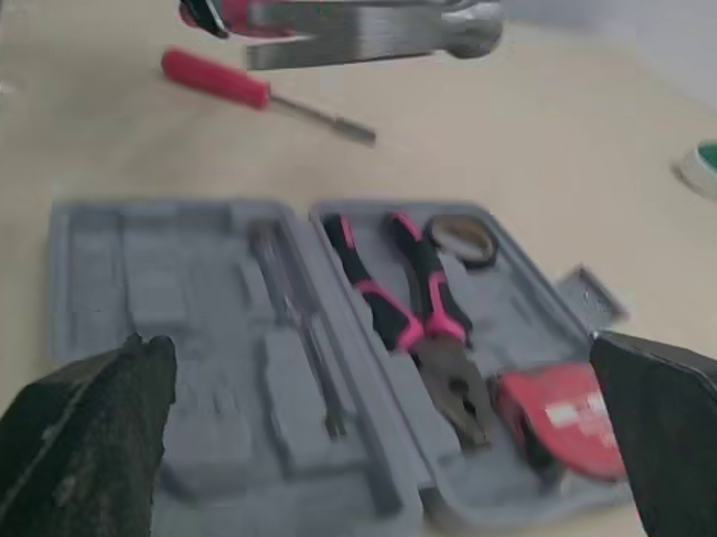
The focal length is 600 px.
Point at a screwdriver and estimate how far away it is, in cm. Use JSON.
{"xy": [183, 67], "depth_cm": 44.6}
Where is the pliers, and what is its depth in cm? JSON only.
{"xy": [433, 336], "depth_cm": 27.8}
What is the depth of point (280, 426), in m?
0.219
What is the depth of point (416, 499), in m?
0.204
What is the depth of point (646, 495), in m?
0.083
